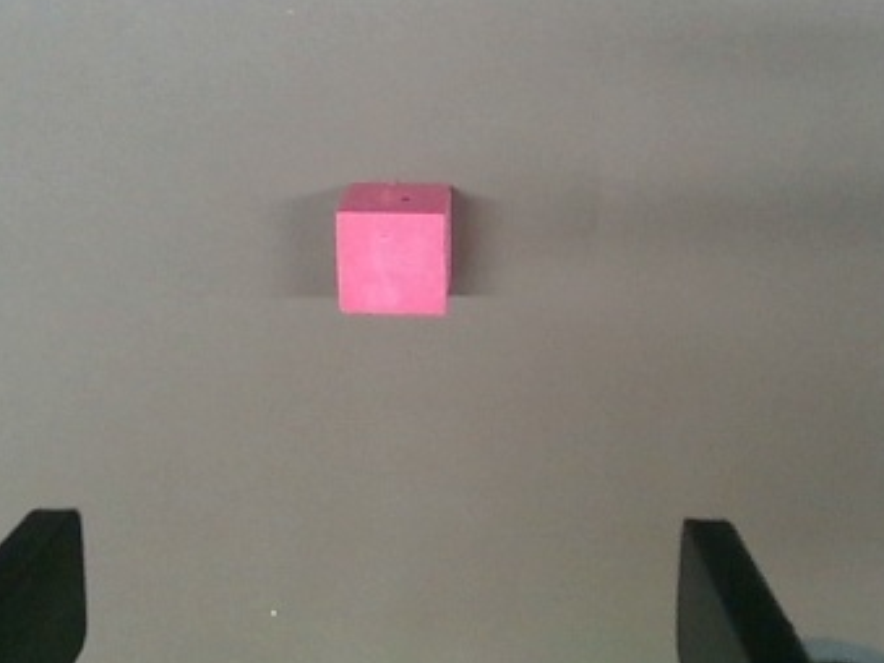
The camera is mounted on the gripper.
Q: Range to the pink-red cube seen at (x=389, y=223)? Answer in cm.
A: around 54.7 cm
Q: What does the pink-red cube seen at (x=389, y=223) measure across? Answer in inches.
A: around 2.4 in
